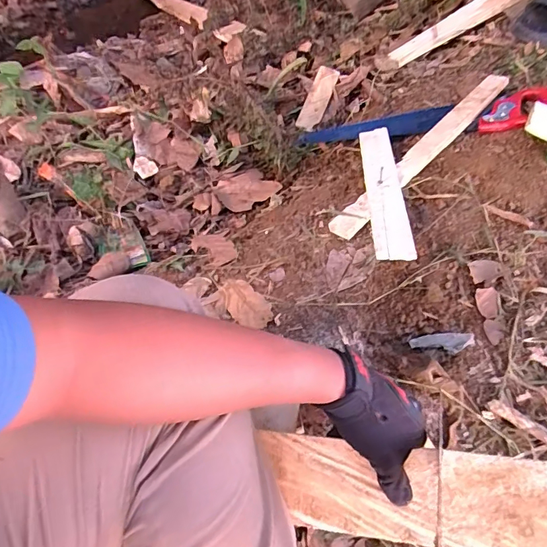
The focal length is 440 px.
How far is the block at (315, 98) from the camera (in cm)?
105.8
